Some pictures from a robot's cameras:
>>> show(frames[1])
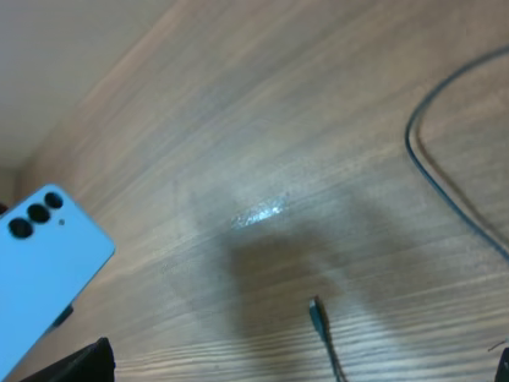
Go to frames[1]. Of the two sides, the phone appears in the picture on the left.
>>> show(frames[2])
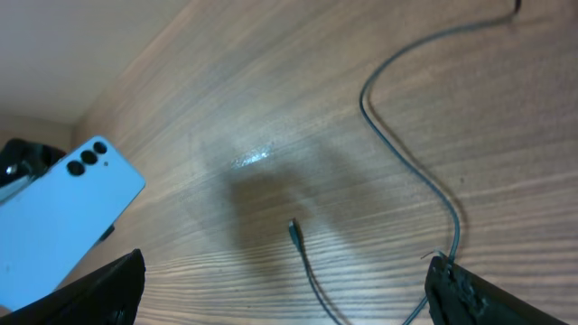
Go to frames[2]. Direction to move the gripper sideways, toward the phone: left.
